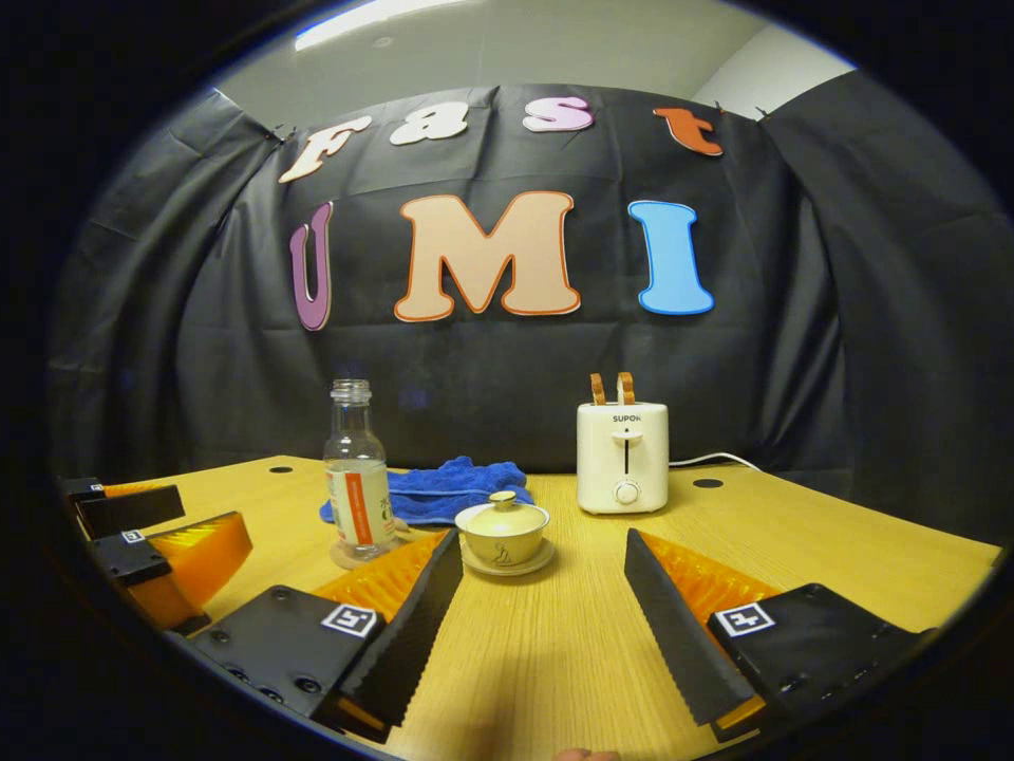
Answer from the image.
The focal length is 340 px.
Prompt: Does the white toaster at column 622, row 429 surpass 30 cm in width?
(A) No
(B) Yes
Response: A

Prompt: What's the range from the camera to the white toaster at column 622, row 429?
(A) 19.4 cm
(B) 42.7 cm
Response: B

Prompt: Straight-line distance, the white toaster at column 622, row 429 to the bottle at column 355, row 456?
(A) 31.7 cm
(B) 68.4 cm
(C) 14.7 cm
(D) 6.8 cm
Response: A

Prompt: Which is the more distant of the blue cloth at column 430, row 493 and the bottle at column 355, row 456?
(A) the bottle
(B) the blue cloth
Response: B

